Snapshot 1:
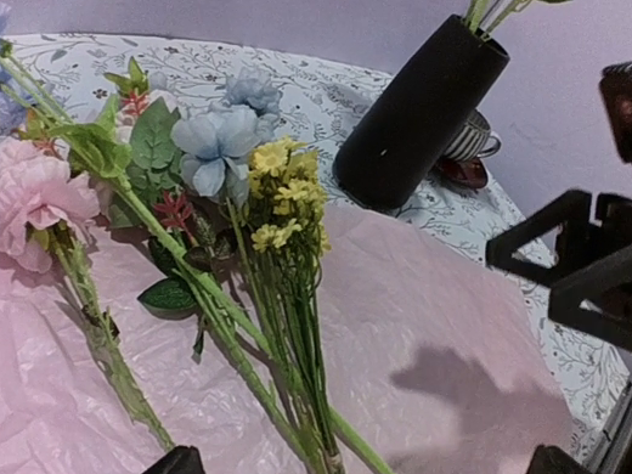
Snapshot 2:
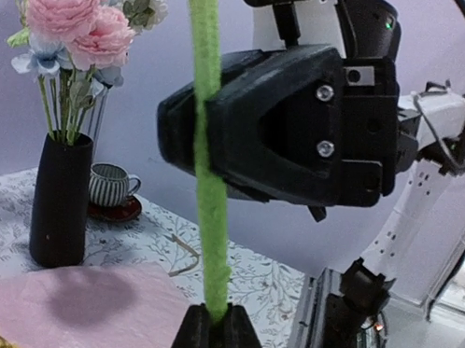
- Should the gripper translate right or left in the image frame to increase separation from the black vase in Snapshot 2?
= right
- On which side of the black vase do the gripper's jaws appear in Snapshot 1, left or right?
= left
